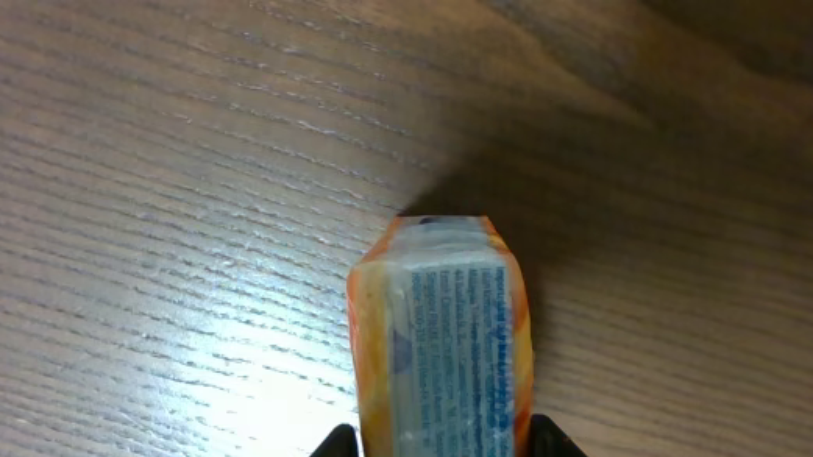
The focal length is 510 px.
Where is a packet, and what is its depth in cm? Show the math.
Pixel: (434, 283)
Opposite edges: (357, 393), (532, 384)
Apparent size = sqrt((532 - 357)^2 + (393 - 384)^2) = 175 px
True size: about 2.9 cm
Distance from the camera = focal length * true size / apparent size = 510 * 2.9 / 175 = 8.5 cm
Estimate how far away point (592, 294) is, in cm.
13.2
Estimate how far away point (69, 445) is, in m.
0.140
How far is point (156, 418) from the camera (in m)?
0.138
